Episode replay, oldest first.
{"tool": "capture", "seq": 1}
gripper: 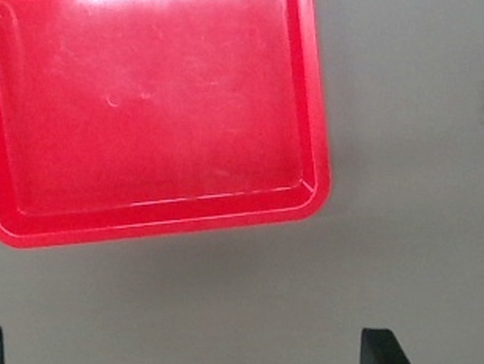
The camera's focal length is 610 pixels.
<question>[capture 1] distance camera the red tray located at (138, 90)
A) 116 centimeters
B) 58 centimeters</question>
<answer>B</answer>
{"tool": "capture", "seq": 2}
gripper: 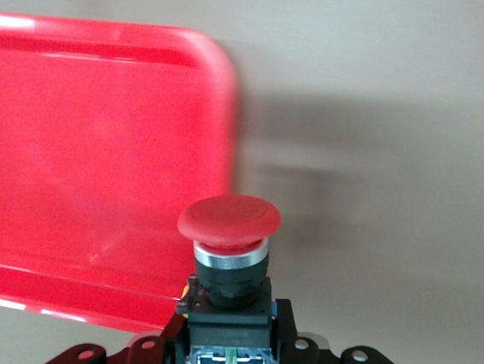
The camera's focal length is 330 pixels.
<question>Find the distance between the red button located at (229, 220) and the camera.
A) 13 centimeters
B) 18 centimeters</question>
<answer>A</answer>
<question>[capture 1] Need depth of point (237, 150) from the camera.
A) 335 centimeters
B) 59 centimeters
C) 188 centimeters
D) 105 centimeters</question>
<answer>B</answer>
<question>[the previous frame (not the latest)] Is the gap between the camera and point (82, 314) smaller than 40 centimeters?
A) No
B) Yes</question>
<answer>A</answer>
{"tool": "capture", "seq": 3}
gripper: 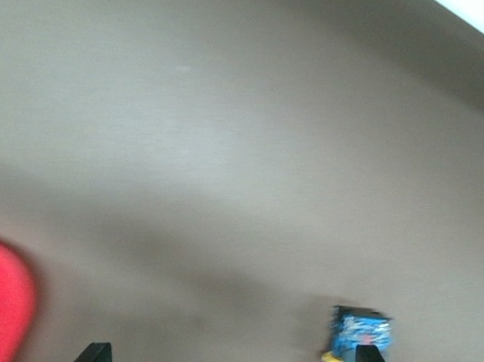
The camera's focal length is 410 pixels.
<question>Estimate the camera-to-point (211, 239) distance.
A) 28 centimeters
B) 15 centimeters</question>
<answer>A</answer>
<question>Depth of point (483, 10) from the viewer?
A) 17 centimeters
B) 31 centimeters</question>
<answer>B</answer>
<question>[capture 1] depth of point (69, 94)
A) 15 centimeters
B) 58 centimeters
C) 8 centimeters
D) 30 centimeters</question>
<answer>B</answer>
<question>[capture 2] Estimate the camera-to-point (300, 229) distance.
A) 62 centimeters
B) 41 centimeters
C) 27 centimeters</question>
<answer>C</answer>
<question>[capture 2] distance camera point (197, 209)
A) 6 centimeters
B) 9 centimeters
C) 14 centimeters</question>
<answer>C</answer>
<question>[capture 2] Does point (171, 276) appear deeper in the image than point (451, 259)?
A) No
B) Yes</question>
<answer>B</answer>
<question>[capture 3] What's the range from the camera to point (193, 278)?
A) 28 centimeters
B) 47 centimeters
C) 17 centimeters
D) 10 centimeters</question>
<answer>A</answer>
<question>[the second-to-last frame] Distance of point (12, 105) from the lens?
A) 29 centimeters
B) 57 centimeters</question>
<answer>A</answer>
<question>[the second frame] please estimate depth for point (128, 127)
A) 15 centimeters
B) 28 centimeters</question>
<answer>B</answer>
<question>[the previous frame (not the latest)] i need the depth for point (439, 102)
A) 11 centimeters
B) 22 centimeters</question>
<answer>B</answer>
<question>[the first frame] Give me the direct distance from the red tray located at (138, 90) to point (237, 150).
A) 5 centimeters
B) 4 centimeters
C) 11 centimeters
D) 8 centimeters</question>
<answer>C</answer>
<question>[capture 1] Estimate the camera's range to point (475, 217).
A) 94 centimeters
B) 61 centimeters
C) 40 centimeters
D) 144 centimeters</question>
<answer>B</answer>
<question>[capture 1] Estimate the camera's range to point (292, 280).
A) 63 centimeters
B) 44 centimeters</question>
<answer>A</answer>
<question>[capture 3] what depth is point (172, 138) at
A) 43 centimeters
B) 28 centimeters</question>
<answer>B</answer>
